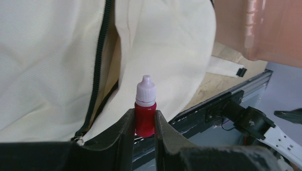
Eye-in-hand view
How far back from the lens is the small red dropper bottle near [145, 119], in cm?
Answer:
Around 12.8 centimetres.
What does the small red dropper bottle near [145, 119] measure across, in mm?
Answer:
Approximately 18 millimetres.
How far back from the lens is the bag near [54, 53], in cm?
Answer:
Looks like 10.7 centimetres.
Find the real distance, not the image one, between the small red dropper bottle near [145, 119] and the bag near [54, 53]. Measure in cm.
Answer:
Best guess: 8.4 centimetres.
